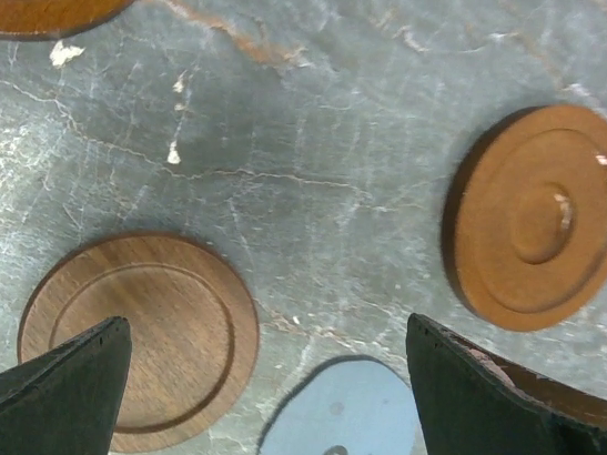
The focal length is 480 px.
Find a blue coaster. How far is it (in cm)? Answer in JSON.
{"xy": [337, 444], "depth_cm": 22.9}
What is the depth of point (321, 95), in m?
0.188
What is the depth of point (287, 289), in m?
0.204
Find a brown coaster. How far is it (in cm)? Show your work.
Position in the image: (539, 202)
Edge pixels: (498, 324), (577, 107)
Apparent size = √((577 - 498)² + (324 - 107)²) = 231 px
Real size ≈ 10.6 cm
Depth = focal length · real size / apparent size = 480 · 10.6 / 231 = 22.0 cm
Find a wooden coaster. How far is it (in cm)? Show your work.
Position in the image: (148, 277)
Edge pixels: (67, 259), (226, 411)
Apparent size = √((226 - 67)² + (411 - 259)²) = 220 px
Real size ≈ 8.8 cm
Depth = focal length · real size / apparent size = 480 · 8.8 / 220 = 19.2 cm
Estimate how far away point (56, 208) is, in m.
0.168
